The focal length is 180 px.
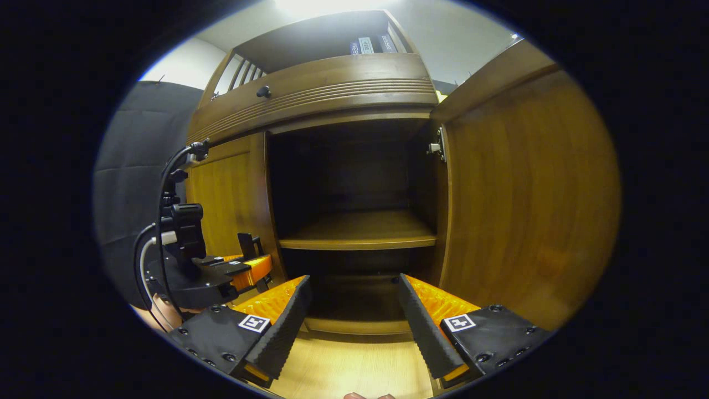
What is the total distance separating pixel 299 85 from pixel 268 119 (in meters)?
0.09

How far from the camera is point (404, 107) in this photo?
0.760 feet

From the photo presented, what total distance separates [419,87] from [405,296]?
31.4 cm

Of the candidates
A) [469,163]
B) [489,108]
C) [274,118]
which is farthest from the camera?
[274,118]

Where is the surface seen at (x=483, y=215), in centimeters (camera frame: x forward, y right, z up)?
(15.6, 13.7, -1.5)

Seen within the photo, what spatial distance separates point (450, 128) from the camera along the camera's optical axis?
7.63 inches

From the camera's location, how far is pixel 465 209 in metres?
0.19

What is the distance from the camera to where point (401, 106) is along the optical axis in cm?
23.1

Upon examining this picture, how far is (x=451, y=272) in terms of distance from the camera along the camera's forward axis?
221mm

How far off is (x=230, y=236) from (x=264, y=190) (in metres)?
0.15

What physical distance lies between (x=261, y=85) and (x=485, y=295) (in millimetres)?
515

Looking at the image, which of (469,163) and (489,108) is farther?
(469,163)

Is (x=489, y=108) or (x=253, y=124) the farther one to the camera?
(x=253, y=124)

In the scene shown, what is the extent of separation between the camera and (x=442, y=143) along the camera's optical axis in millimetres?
213

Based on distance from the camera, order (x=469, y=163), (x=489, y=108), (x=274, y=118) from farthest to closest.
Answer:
(x=274, y=118) > (x=469, y=163) > (x=489, y=108)

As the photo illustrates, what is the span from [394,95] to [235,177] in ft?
1.02

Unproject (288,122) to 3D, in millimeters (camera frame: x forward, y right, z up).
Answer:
(251, -112, 153)

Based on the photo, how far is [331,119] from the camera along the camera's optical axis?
0.25m

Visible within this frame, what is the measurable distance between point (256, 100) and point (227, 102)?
10.0 centimetres

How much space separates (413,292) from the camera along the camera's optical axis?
11.0 centimetres

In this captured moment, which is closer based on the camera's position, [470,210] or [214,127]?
[470,210]

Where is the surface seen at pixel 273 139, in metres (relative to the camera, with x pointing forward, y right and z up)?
(0.273, -0.146, 0.130)

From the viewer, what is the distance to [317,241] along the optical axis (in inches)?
11.55
